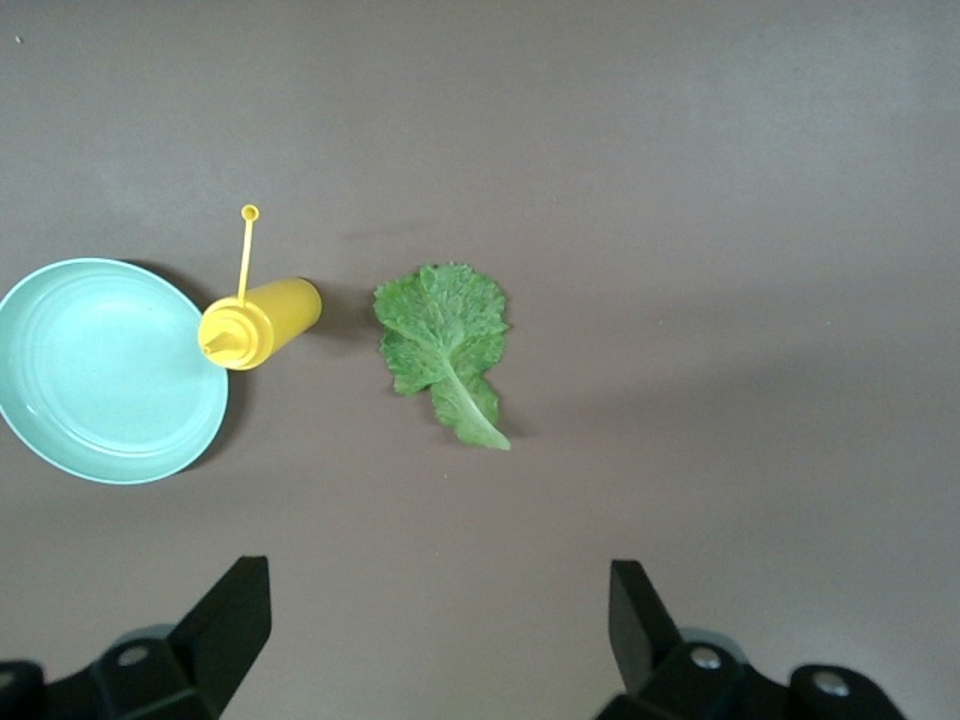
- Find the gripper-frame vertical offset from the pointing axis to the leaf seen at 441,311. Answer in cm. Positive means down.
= -6.5
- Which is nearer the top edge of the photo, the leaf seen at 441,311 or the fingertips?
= The leaf seen at 441,311
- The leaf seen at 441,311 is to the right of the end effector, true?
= No
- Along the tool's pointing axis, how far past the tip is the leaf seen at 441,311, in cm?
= 34.3
